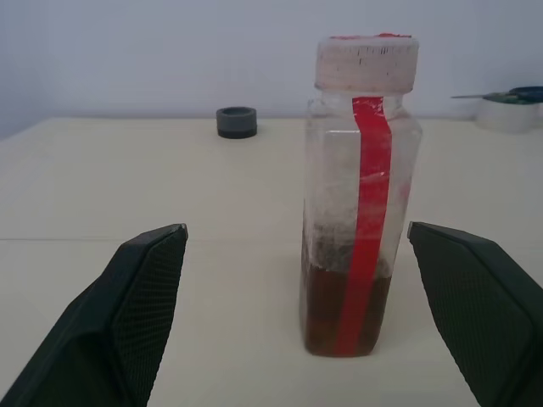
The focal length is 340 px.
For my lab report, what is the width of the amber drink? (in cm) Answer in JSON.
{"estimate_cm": 4.4}
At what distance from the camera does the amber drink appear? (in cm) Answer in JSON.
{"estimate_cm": 16.6}
